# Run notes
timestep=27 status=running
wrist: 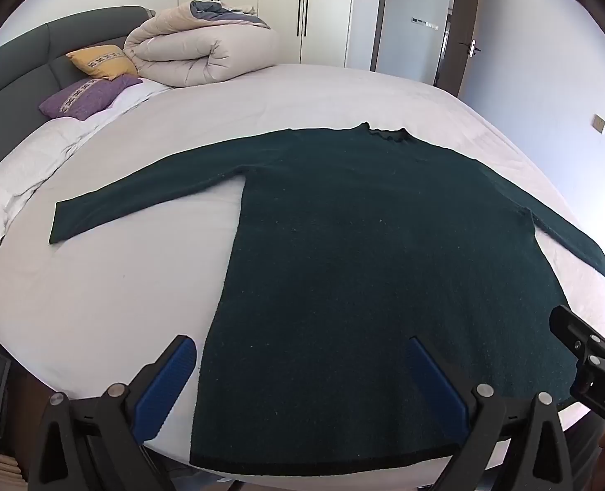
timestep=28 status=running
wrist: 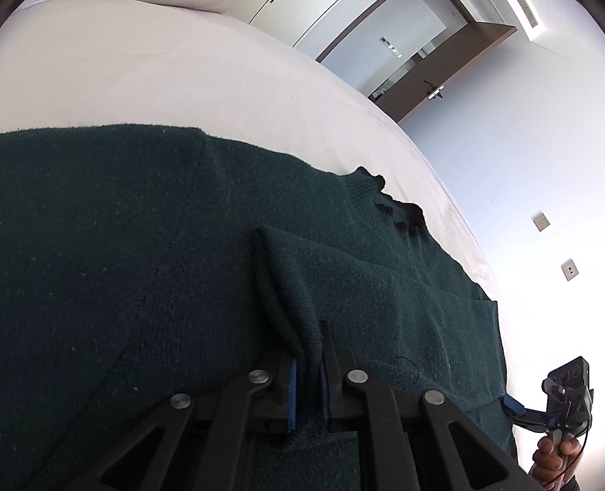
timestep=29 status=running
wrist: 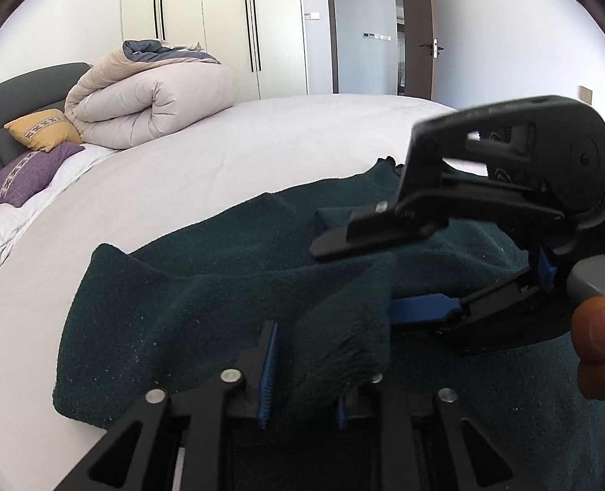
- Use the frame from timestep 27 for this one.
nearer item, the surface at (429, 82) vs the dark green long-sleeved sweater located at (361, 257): dark green long-sleeved sweater located at (361, 257)
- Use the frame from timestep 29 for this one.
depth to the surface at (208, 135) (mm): 610
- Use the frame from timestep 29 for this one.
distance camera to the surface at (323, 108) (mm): 795
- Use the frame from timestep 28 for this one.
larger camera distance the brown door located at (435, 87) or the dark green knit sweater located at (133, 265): brown door
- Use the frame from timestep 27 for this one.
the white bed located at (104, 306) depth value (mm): 233
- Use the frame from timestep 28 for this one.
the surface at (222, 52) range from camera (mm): 278
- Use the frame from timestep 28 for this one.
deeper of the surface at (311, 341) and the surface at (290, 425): surface at (311, 341)
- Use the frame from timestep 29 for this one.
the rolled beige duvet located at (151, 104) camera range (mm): 745
